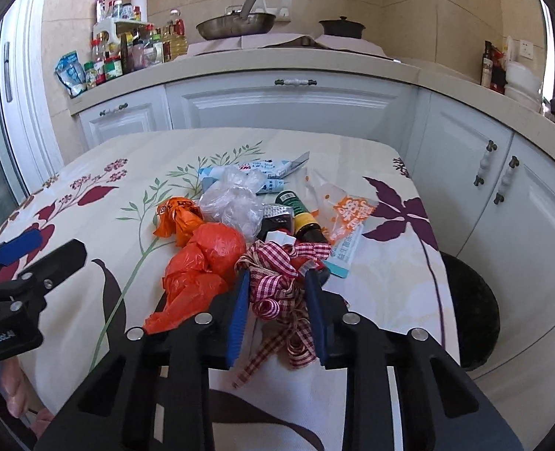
Could you figure out which of the dark bottle at (304,221) and the orange plastic bag at (200,269) is farther away? dark bottle
Work out how far the pot at (341,26) is from the camera's viewpoint. Report lengths in cm. 60.4
Tell me the distance from the camera to the orange wrapper at (178,217). Report lengths in cm. 17.1
does the pan at (237,25) sit further than 100 centimeters away from the lens
Reply YES or NO. NO
Which has more distance from the camera: the table at (389,277) or the spot at pixel (214,68)? spot at pixel (214,68)
